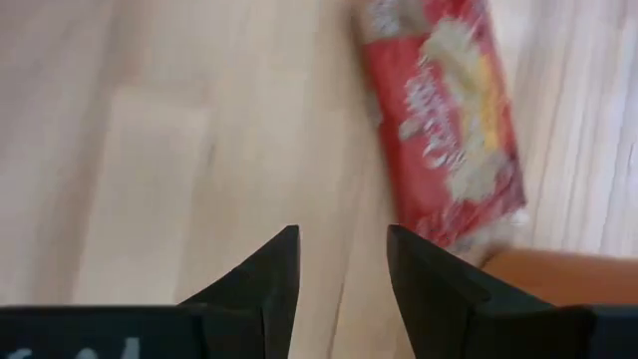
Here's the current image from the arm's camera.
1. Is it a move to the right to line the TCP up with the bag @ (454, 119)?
Yes.
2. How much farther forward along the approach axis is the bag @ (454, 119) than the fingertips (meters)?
Approx. 0.104 meters.
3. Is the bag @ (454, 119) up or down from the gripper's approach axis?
Up.
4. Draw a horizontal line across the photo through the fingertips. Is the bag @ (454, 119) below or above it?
Above.
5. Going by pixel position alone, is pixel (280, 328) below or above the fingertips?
Below.
